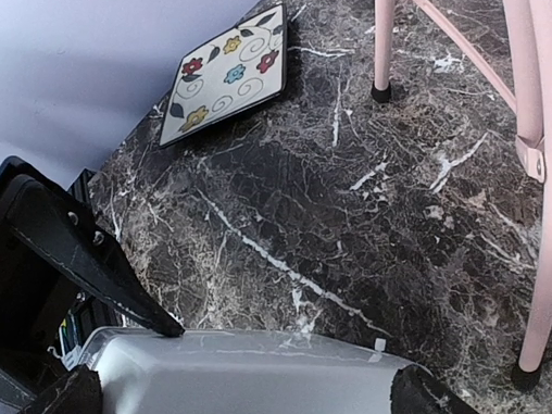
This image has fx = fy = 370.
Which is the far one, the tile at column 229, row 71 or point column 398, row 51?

the tile at column 229, row 71

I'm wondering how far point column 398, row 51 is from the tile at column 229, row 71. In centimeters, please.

24.2 cm

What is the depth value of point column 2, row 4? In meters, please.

0.420 m

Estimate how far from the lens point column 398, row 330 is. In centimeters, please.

24.7 cm

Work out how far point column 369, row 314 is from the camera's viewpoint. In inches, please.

10.4 in

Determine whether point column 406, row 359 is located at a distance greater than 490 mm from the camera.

no

